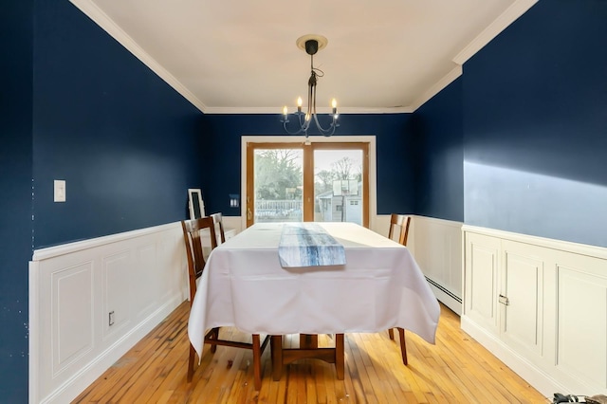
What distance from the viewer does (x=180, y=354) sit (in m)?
2.26

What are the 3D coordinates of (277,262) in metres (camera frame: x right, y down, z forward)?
(-0.15, 0.35, 1.69)

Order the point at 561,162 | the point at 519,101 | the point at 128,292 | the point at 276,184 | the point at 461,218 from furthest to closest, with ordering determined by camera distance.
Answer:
the point at 276,184
the point at 461,218
the point at 128,292
the point at 519,101
the point at 561,162

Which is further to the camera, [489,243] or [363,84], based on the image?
[363,84]

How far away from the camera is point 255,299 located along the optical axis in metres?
1.68

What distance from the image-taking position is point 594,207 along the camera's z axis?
150 centimetres

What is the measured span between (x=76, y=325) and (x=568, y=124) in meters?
3.13

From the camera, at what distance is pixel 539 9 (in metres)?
1.81

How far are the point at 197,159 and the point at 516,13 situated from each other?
3633 mm

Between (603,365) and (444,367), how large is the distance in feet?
2.82

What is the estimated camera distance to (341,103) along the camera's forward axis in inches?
159

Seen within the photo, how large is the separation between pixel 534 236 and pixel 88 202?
9.59ft

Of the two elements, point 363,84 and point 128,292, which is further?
point 363,84

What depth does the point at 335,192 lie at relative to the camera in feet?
14.3

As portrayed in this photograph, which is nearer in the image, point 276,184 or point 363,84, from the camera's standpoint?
point 363,84

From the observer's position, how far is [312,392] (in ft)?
5.87

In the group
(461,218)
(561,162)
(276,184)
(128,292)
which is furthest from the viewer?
(276,184)

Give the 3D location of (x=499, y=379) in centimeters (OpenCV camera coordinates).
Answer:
(129, 117, 193)

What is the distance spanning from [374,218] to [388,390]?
2.66 meters

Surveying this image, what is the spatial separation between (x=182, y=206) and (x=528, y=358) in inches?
136

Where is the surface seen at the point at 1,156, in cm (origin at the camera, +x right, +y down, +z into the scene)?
(-158, -24, 152)

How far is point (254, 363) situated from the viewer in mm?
1800

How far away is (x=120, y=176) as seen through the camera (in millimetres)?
2289
